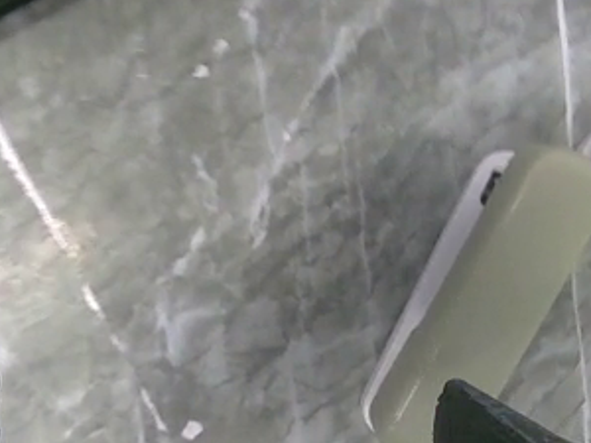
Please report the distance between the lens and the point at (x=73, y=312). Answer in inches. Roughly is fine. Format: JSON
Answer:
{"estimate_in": 10}
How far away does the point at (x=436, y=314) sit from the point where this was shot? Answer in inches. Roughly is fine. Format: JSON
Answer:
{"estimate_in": 9}
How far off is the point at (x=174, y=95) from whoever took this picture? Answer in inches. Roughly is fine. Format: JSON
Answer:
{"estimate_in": 10}
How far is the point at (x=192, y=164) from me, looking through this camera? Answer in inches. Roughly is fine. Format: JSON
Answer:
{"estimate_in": 10}
